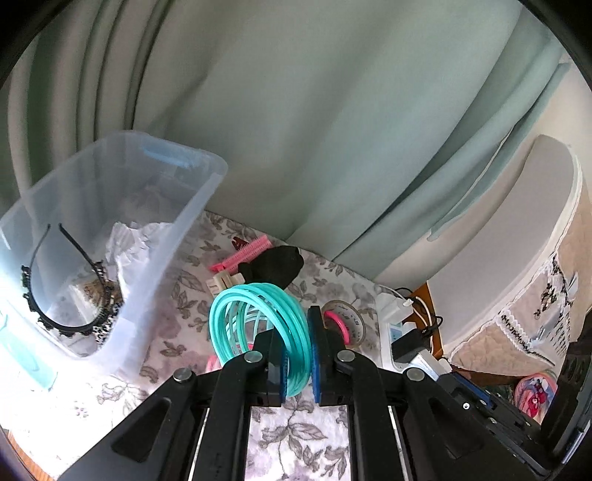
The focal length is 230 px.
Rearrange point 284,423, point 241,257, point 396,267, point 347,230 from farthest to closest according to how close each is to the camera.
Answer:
point 396,267 > point 347,230 > point 241,257 > point 284,423

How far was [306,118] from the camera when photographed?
28.1cm

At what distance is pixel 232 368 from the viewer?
7.3 centimetres

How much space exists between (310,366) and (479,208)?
0.495 meters

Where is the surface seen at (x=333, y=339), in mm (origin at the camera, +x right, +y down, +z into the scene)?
(17, 38, 94)

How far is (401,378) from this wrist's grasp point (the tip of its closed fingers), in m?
0.075

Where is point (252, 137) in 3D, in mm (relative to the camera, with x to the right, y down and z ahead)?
(-65, -172, 305)

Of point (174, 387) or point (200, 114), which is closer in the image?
point (174, 387)

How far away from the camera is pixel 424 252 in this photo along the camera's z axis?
465mm

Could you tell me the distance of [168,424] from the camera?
4.4cm

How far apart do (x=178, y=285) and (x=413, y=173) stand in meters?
0.394

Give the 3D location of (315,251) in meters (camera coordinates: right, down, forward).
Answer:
(0.040, -0.001, 0.468)

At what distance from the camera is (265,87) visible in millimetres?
247

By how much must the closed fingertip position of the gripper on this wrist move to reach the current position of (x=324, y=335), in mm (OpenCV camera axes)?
(13, 2, -36)

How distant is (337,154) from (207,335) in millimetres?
325

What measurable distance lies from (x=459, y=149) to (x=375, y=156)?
0.145m

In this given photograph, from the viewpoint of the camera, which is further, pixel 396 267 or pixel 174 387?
pixel 396 267

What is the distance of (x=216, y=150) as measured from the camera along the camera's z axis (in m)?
0.326

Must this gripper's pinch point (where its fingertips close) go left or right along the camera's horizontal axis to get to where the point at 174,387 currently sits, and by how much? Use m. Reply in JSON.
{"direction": "left", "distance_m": 0.041}

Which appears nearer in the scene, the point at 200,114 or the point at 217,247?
the point at 200,114

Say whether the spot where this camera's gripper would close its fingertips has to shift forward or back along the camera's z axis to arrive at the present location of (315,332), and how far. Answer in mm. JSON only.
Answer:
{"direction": "back", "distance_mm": 34}

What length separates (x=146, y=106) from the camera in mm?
256

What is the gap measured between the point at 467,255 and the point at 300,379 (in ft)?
1.470

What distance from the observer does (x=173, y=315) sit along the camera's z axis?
276mm

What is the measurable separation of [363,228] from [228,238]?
0.824ft

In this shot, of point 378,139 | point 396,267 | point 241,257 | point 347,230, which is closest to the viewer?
point 378,139

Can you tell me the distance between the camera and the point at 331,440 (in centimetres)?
23.8
